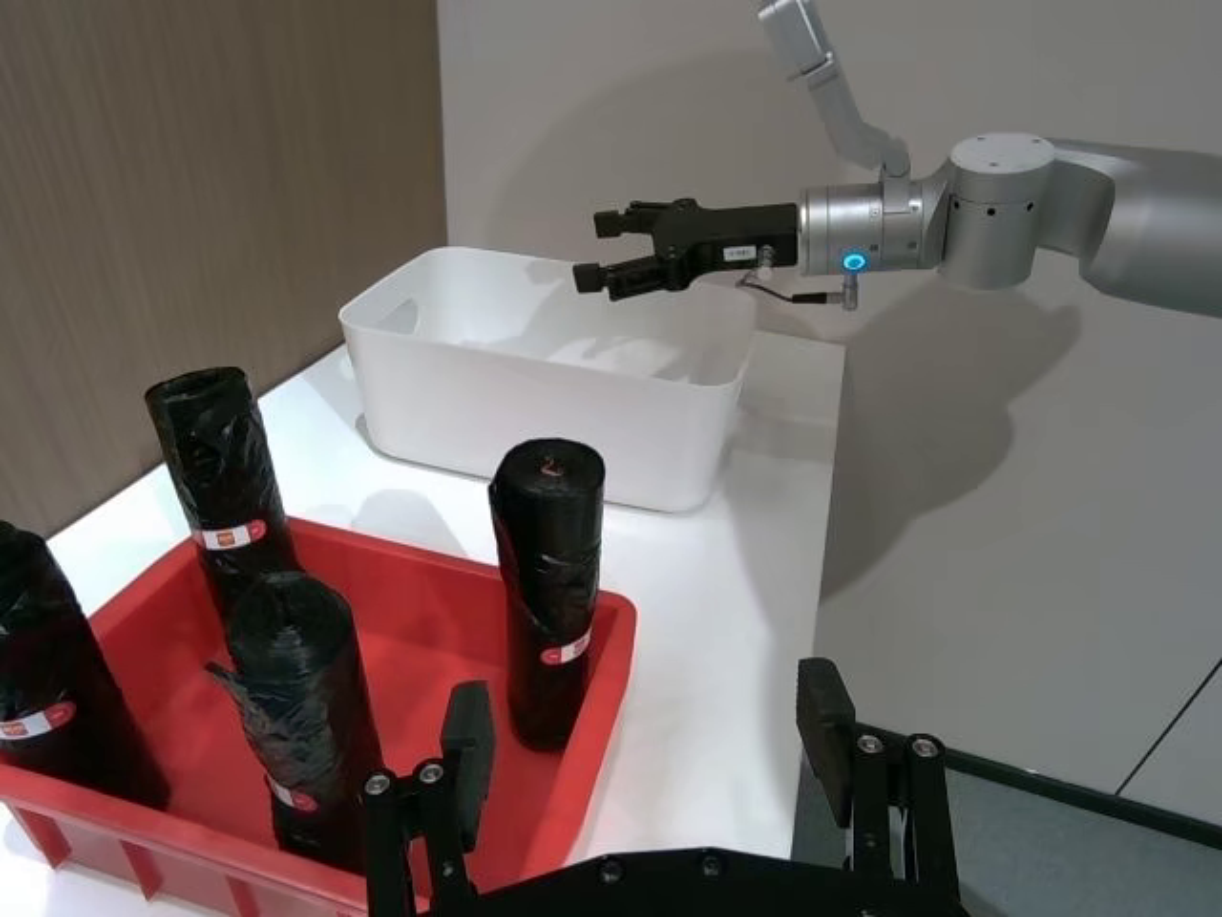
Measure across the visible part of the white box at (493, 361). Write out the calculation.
Physical size ≈ 28.0 cm
Edges: (344, 333), (734, 406)
Size in the image = √((734 − 344)² + (406 − 333)²) = 397 px
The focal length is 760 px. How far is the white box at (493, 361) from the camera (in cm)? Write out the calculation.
Distance = focal length × physical size ÷ size in the image = 760 × 28.0 ÷ 397 = 53.6 cm
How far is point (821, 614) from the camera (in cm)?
102.4
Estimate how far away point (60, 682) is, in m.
0.277
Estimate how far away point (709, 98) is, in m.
0.773
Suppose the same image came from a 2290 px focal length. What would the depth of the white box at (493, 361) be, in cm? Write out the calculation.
Distance = focal length × physical size ÷ size in the image = 2290 × 28.0 ÷ 397 = 161.5 cm
